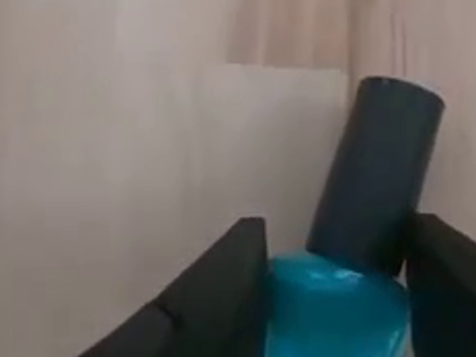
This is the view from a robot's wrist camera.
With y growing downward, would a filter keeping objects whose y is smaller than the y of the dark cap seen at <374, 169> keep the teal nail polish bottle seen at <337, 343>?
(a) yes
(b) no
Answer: b
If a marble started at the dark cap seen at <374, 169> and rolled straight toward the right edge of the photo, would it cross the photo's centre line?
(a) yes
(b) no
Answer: b
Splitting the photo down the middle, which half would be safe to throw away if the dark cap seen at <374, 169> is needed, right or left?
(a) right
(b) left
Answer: b
